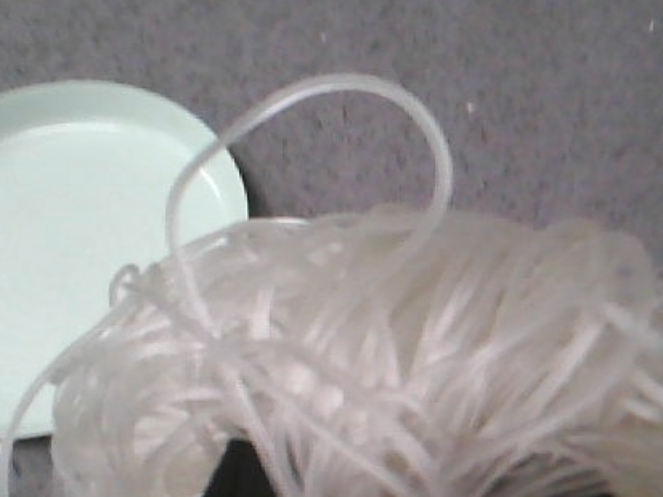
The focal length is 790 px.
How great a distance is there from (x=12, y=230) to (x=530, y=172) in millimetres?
258

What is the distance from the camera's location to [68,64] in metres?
0.457

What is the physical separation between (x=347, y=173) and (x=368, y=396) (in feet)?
1.015

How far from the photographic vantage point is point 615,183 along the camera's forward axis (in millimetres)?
395

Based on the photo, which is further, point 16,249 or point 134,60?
point 134,60

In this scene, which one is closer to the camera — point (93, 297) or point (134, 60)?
point (93, 297)

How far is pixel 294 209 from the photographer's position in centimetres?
39.6

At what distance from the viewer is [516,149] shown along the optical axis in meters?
0.410

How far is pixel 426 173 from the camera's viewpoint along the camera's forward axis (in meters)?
0.405

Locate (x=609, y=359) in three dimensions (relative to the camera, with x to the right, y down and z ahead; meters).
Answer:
(0.038, 0.015, 0.105)

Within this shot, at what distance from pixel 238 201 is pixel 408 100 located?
0.114m

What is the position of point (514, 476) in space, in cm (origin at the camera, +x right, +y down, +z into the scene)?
(2.3, 2.8, 9.6)

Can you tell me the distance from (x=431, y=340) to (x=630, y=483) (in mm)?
32

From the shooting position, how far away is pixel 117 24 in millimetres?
472

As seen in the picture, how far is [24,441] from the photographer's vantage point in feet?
1.114

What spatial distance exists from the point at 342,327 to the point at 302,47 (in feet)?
1.200

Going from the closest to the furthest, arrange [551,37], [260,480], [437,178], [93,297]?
[260,480], [93,297], [437,178], [551,37]

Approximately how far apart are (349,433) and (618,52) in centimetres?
40.0

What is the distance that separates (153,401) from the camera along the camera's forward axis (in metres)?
0.126

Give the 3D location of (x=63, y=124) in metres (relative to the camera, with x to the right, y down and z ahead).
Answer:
(-0.138, -0.064, 0.423)

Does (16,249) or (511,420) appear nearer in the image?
(511,420)

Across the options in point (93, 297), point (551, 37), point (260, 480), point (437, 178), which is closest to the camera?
point (260, 480)

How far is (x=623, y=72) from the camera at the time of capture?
1.425 ft
